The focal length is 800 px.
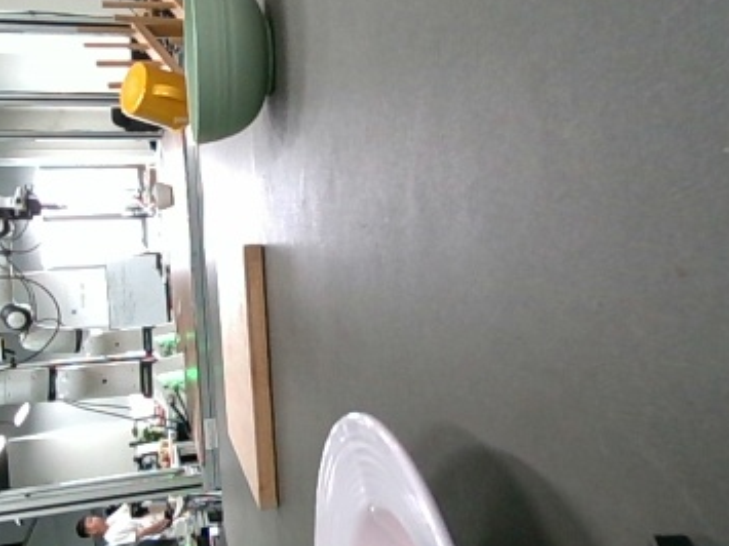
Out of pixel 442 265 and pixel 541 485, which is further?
pixel 442 265

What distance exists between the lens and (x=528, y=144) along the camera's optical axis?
0.670 feet

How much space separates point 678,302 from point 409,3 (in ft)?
0.604

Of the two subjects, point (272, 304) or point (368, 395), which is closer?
point (368, 395)

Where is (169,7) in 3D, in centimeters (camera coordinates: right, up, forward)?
(-24.0, 33.1, 102.3)

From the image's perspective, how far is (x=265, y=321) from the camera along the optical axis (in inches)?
28.09

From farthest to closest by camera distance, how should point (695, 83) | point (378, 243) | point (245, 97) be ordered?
point (245, 97) → point (378, 243) → point (695, 83)

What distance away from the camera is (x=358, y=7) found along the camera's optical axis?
35.9 centimetres

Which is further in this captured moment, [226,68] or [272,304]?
[272,304]

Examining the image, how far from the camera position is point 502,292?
0.225 meters

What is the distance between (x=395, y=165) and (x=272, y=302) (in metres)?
0.370

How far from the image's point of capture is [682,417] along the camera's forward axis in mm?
146

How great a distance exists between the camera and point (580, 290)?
182 millimetres

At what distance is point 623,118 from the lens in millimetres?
161

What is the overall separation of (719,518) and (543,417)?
70mm

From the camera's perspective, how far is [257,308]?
28.03 inches

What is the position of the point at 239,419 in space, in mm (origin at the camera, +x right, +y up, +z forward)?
(-131, -156, 861)

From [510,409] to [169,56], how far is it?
986mm

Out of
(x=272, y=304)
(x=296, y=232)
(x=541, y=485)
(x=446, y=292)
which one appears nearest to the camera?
(x=541, y=485)

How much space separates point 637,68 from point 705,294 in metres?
0.049

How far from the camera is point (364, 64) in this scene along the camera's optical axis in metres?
0.357

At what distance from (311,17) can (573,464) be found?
343mm

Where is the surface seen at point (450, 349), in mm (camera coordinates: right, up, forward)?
(30, -26, 268)
